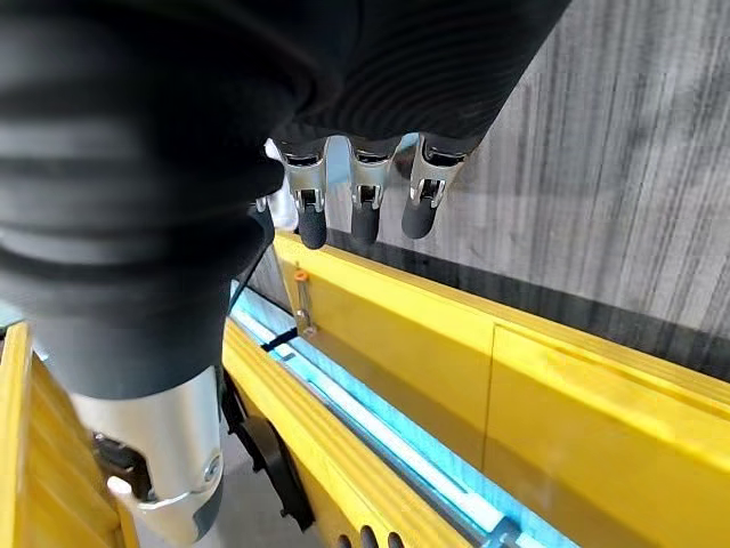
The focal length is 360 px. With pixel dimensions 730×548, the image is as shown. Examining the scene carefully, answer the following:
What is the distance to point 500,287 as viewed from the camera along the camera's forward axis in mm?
708

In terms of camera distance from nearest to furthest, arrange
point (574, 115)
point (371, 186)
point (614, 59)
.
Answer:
point (371, 186)
point (614, 59)
point (574, 115)

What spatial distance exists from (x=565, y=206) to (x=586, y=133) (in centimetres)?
10.7

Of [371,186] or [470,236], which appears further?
[470,236]

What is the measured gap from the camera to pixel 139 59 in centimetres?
4.1

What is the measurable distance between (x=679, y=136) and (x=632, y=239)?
5.48 inches

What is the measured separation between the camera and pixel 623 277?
53.4cm

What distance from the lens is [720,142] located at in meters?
0.39

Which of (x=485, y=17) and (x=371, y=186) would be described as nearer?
(x=485, y=17)

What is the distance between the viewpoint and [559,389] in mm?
488

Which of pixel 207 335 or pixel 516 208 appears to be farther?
pixel 516 208

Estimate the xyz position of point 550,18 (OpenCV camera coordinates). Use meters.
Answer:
(0.035, -0.047, 0.062)

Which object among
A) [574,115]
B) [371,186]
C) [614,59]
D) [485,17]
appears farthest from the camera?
[574,115]

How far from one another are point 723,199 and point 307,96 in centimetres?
57.1

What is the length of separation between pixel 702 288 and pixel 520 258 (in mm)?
245

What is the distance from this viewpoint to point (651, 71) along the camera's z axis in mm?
410

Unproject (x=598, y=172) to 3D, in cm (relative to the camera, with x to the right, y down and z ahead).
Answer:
(34.8, -16.4, 50.2)

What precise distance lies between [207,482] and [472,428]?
68.0 cm

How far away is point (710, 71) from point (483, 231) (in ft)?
1.18

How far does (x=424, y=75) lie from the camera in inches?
2.69

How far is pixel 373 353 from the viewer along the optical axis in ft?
2.76

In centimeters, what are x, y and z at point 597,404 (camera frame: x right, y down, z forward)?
(31.1, 14.1, 45.1)

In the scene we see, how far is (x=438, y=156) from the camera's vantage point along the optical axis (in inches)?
4.67
